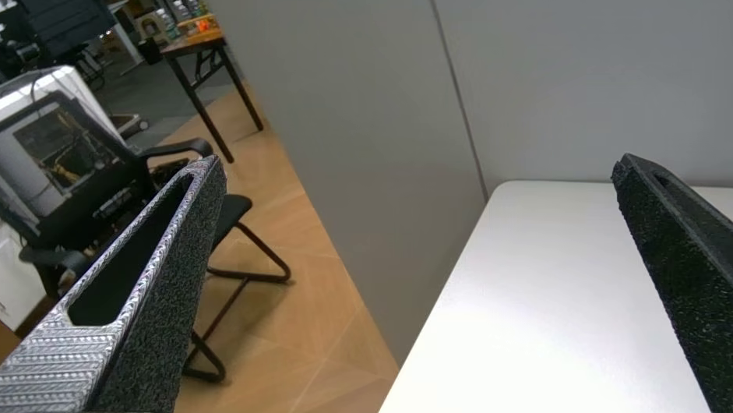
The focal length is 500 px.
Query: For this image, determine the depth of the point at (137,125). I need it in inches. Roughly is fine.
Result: about 167 in
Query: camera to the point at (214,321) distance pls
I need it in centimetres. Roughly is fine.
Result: about 211 cm
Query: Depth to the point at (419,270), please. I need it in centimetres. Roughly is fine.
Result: about 102 cm
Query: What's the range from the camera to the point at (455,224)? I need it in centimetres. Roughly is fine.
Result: about 87 cm
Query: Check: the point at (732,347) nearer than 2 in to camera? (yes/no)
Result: no
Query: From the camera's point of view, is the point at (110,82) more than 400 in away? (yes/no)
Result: no
